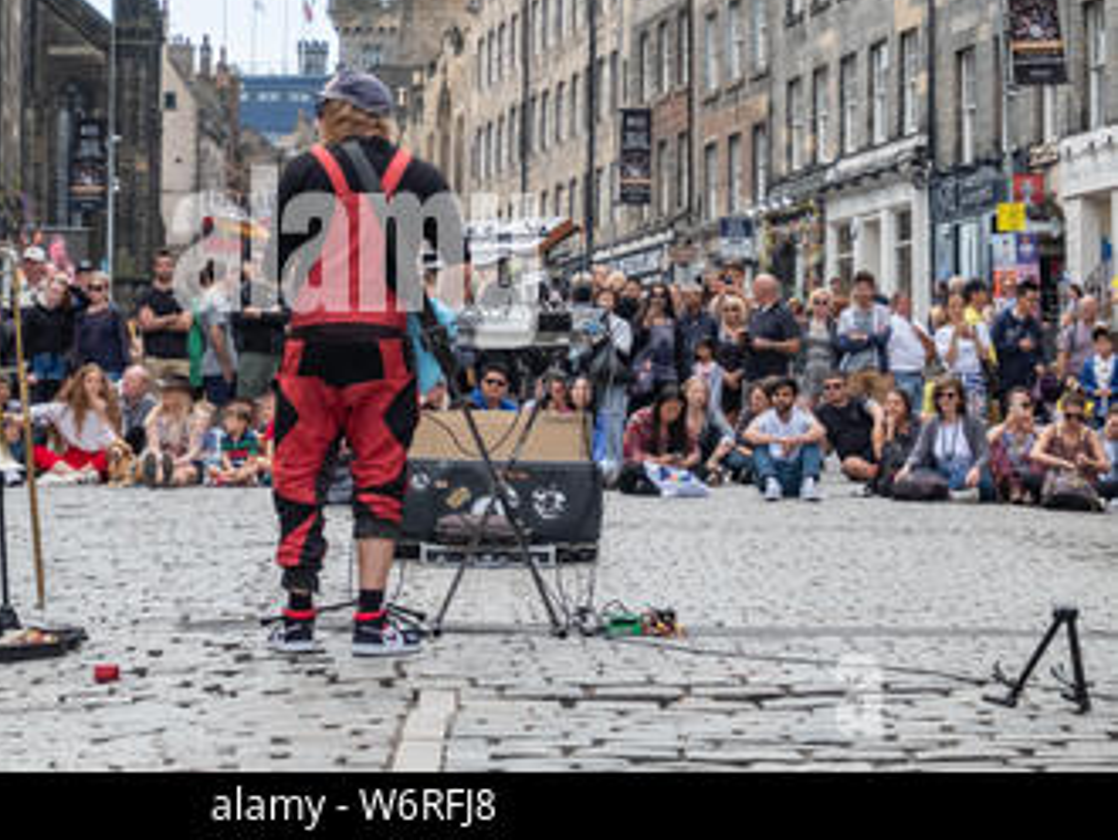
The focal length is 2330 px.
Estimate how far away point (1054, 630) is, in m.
6.58
